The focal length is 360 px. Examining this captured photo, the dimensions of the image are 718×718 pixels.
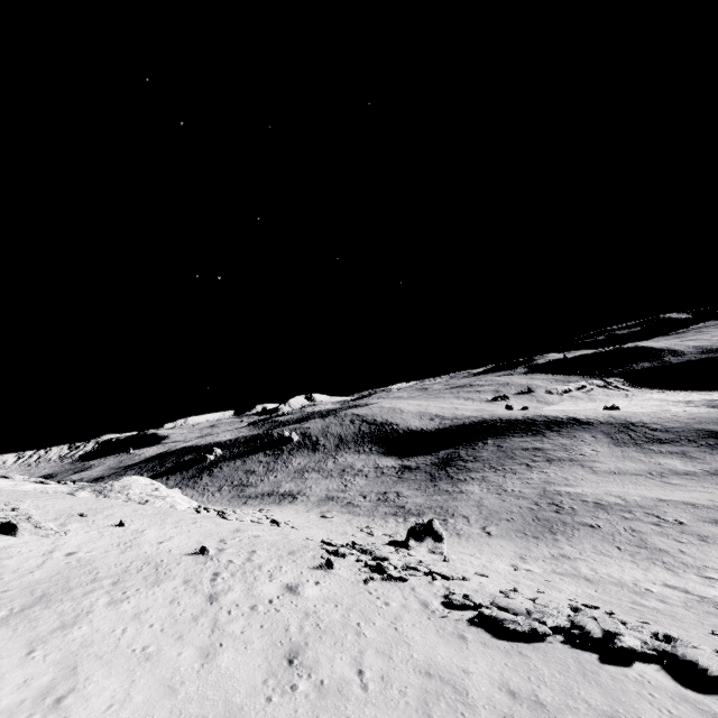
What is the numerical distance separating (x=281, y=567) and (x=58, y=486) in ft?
93.2

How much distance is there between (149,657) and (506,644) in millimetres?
11190

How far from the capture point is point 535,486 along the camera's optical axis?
1679 inches

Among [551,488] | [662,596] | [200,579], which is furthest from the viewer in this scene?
[551,488]

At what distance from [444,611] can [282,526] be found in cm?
1942

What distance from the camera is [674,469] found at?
4381cm

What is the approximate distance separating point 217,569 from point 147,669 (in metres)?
7.28

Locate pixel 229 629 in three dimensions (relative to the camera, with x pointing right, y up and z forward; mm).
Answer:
(-4407, -9215, 12211)

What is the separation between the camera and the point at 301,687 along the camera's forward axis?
383 inches

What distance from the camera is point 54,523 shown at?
22.0 m

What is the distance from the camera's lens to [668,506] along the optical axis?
31.7 m

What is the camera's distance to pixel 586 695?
9688 mm

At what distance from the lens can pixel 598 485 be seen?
40.4 metres

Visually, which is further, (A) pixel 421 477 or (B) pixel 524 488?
(A) pixel 421 477

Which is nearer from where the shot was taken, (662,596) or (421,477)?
(662,596)

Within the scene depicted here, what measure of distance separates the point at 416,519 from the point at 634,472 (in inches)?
1119

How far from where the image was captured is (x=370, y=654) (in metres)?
11.2

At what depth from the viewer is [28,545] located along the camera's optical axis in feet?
59.0

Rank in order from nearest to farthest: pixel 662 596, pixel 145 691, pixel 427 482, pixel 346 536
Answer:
1. pixel 145 691
2. pixel 662 596
3. pixel 346 536
4. pixel 427 482

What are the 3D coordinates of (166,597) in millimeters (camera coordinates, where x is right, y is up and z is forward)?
(-7566, -9375, 14117)

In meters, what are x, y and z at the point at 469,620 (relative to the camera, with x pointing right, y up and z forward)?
(4.19, -9.94, 13.62)

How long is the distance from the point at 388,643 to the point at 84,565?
1426 cm

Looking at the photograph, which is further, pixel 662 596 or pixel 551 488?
pixel 551 488
